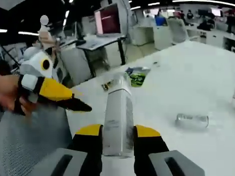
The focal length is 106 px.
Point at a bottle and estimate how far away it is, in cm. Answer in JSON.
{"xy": [119, 117], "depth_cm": 10.0}
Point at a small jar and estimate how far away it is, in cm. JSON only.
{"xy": [192, 121], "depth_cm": 17.5}
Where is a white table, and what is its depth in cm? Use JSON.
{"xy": [192, 76], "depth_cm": 35.6}
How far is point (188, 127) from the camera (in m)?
0.193
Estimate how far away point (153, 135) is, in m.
0.084
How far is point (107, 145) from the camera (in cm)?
8.5
